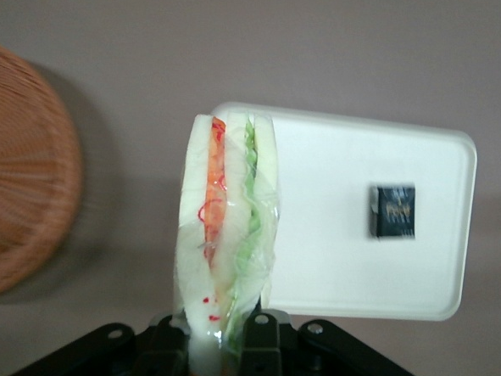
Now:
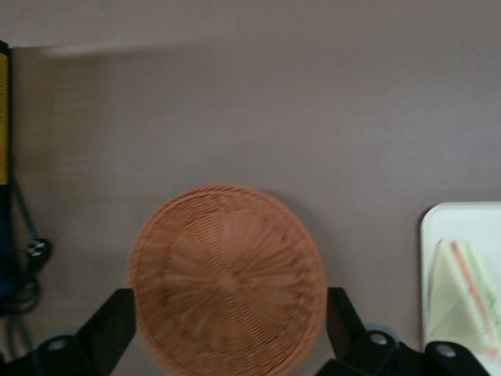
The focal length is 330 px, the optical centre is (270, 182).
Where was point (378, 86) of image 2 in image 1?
out of view
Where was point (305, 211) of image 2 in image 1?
[79, 96]
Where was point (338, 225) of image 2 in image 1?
[118, 118]
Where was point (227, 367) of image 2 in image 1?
out of view
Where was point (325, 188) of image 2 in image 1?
[108, 73]
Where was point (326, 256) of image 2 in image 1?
[99, 153]
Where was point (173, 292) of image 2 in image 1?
out of view
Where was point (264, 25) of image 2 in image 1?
out of view
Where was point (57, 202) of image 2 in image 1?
out of view
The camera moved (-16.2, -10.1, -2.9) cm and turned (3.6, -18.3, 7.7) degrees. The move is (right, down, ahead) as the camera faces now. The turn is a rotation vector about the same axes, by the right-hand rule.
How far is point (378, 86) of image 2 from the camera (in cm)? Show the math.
Match in image 1: out of view, so can't triangulate
Estimated depth ~ 48.7 cm
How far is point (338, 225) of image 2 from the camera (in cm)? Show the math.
Match in image 1: (118, 118)
Lens distortion: small
Corrected for the turn = (118, 118) rotated by (-3.6, 18.3, -7.7) degrees = (228, 156)
Shift in x = 228 - 338 = -110 px
Pixels from centre = 228 - 270 = -42 px
Depth = (focal length * move right - pixels from centre * move ahead) / shift = (330 * (-16.2) - (-42) * (-2.9)) / (-110) = (-5346 - 121.8) / (-110) = -5467.8 / (-110) = 49.7 cm
